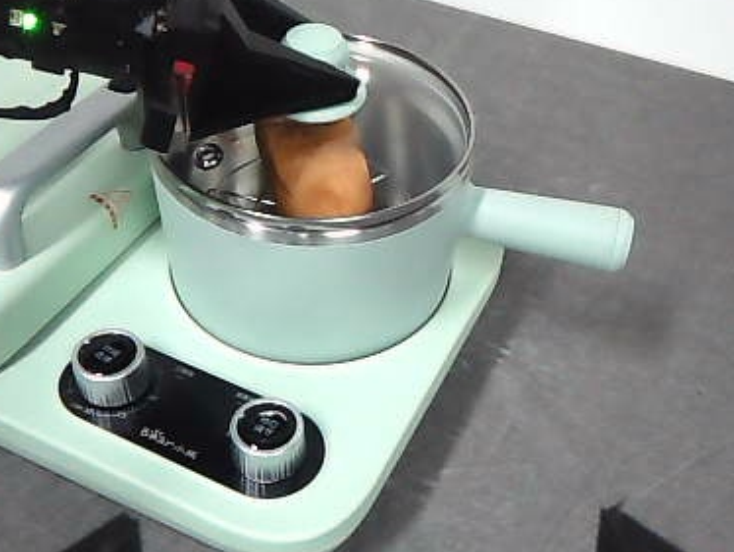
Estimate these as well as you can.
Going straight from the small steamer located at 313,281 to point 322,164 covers 0.063 meters.
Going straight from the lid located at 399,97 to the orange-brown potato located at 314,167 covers 0.069 meters.
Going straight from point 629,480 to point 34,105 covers 0.392 meters.
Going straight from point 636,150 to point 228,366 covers 0.384 meters.
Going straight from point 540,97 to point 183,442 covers 0.445 meters.
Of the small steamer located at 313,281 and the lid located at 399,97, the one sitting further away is the lid.
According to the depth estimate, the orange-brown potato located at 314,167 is 0.424 meters from the camera.
